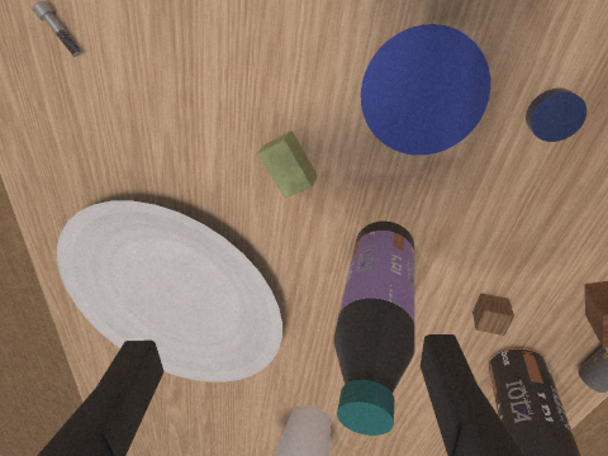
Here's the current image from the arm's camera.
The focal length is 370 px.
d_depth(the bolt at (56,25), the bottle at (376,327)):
7 centimeters
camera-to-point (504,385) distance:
32 centimeters
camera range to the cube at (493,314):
30 centimeters
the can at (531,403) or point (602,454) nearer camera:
The can at (531,403)
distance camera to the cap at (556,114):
22 centimeters
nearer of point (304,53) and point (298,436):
Point (304,53)
